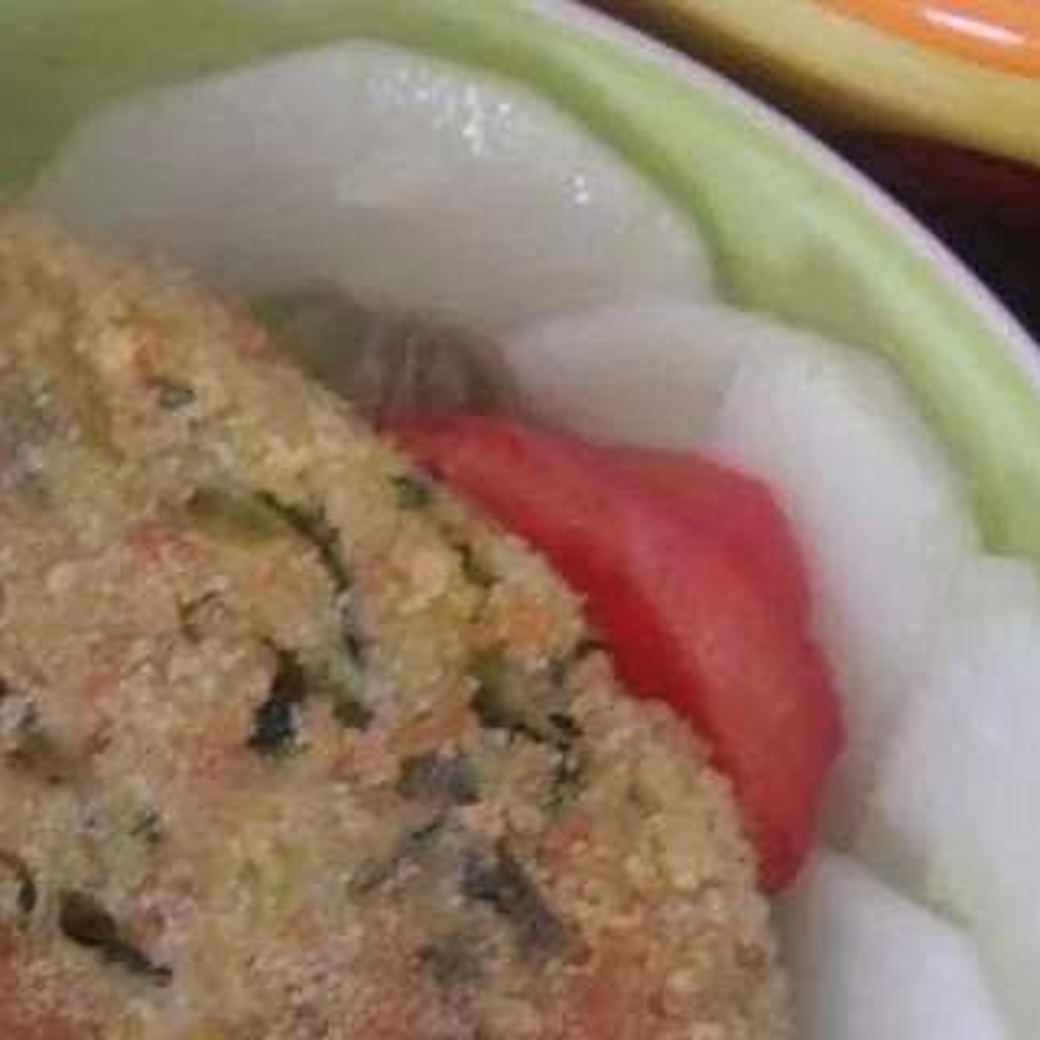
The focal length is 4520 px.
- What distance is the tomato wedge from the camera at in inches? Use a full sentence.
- The image puts the tomato wedge at a depth of 9.7 inches.
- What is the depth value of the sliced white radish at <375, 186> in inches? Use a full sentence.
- From the lens, the sliced white radish at <375, 186> is about 10.4 inches away.
